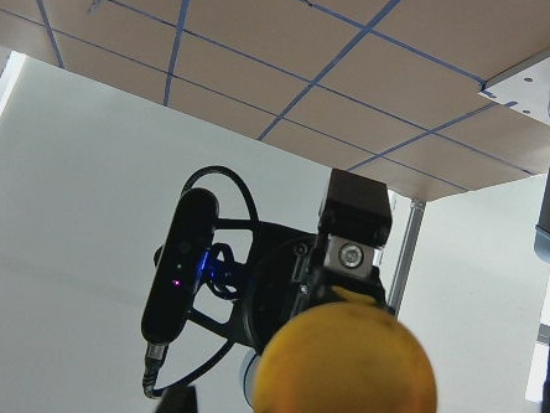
[request] More than 4.4 feet between the camera and point (10, 277)? (yes/no)
[reply] Yes
[request] I want to know how far point (413, 139) is from the camera. Use feet.
[reply] Approximately 4 feet
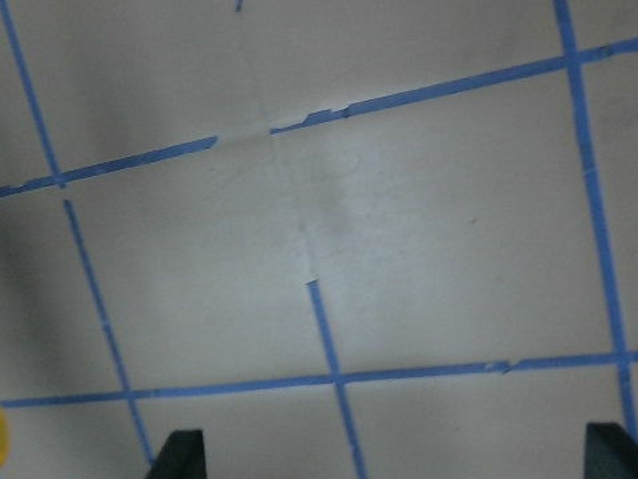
[request] More than 1.3 feet between the camera and point (438, 411)? (yes/no)
[reply] Yes
[request] I want to know how far point (479, 311) is from the camera. Use feet.
[reply] Approximately 2 feet
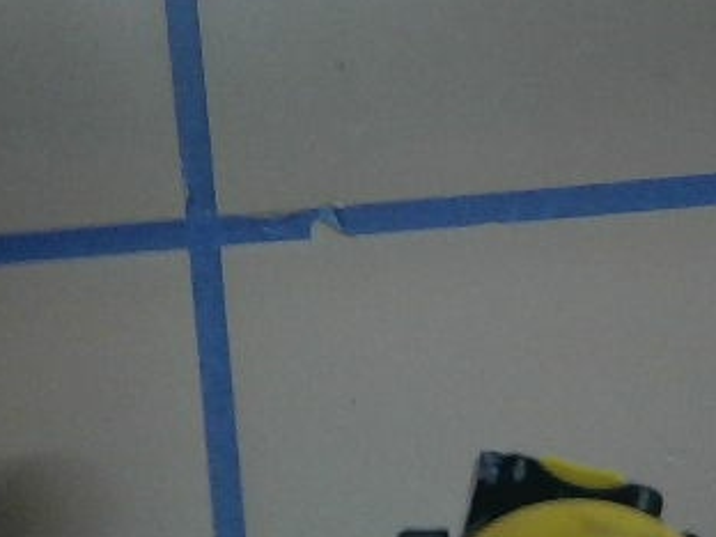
[request] More than 2 feet between the camera and point (343, 393)? (yes/no)
[reply] No
[request] I want to know how far point (74, 37) is from the camera. Use feet.
[reply] Approximately 1 foot
